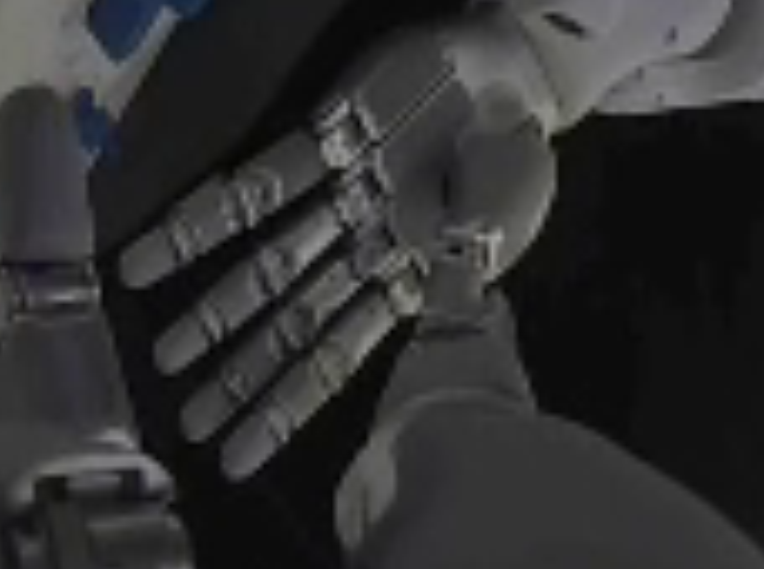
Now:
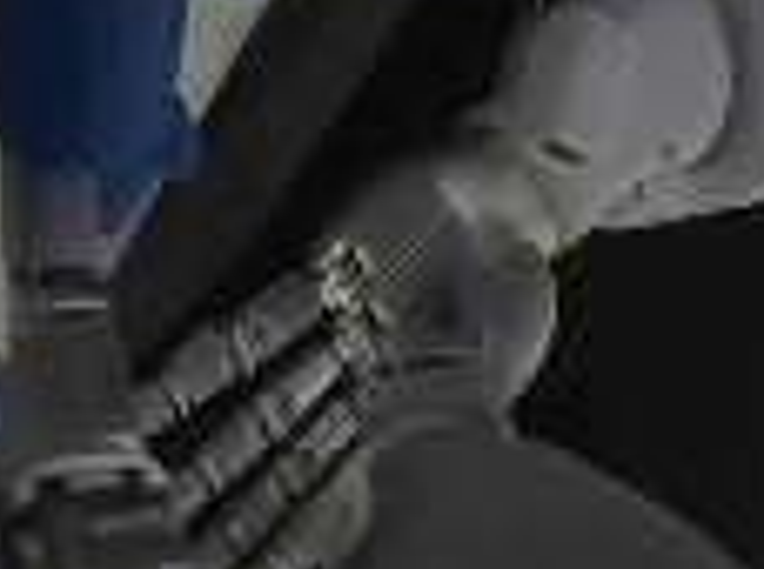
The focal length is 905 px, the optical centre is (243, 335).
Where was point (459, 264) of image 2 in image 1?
[461, 133]
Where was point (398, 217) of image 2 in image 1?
[403, 82]
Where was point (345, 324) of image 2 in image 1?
[347, 184]
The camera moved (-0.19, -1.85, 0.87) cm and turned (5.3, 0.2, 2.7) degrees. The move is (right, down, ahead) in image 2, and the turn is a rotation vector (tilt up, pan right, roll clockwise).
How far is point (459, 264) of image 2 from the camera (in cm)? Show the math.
Same point in image 1: (461, 133)
Lens distortion: too large to triangulate
Depth ≈ 32.3 cm
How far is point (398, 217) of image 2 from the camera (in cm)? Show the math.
Same point in image 1: (403, 82)
Lens distortion: too large to triangulate
Depth ≈ 32.1 cm
